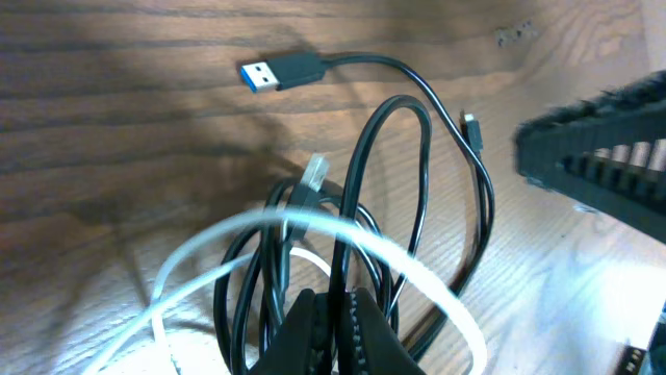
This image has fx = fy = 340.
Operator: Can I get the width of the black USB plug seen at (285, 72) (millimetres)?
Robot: The black USB plug seen at (285, 72): about 15 millimetres.
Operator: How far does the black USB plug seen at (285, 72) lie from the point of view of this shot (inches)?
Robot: 6.3 inches from the camera.
